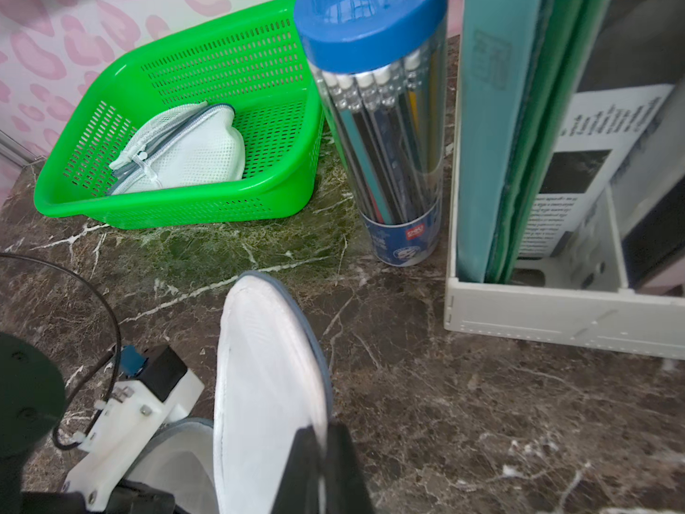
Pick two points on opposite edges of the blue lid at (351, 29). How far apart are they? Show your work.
True size ≈ 5.8 cm
Edge pixels: (297, 29), (434, 29)
Size in pixels = 434 − 297 = 137 px
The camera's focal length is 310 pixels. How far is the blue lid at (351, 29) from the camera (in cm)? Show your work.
Depth = focal length × true size ÷ size in pixels = 310 × 5.8 ÷ 137 = 13.1 cm
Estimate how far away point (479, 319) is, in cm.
22.4
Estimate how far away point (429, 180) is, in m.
0.206
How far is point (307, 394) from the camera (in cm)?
9.9
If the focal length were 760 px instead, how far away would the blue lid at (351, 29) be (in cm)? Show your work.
Depth = focal length × true size ÷ size in pixels = 760 × 5.8 ÷ 137 = 32.2 cm
